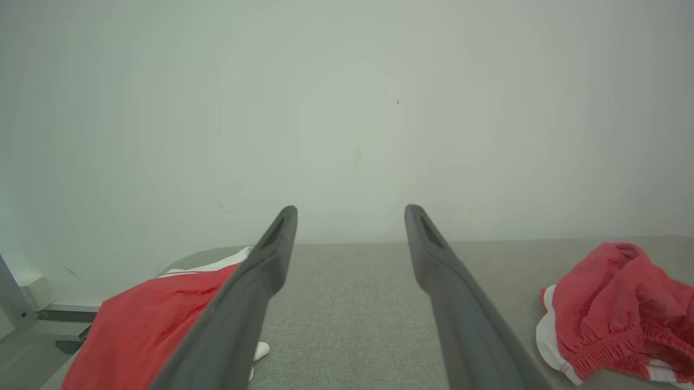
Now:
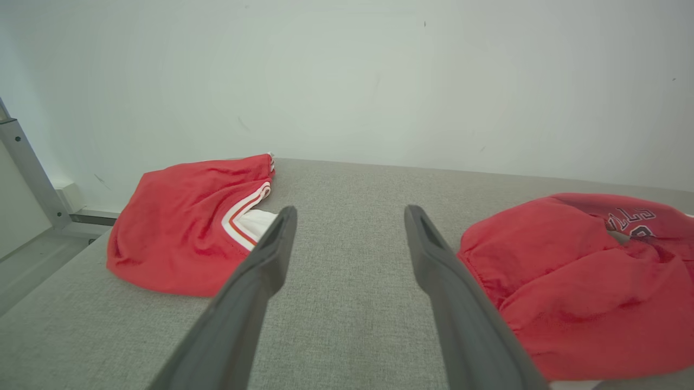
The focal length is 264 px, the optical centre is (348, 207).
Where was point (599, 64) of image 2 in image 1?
[567, 122]
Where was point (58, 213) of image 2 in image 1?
[23, 314]
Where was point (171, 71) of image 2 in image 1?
[145, 161]
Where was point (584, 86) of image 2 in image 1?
[556, 144]
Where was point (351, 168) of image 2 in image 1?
[335, 255]
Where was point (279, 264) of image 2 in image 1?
on the gripper
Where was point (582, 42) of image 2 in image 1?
[547, 104]
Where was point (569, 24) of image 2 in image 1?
[532, 89]
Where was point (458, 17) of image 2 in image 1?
[426, 93]
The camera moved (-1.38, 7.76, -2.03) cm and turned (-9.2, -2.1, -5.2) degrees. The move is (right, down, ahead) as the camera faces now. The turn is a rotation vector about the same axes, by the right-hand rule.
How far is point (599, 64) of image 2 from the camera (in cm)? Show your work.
In image 1: (567, 122)
Lens distortion: too large to triangulate
Depth by eye ≈ 53.9 cm
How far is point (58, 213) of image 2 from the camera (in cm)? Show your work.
In image 1: (23, 314)
Lens distortion: too large to triangulate
Depth by eye ≈ 71.3 cm
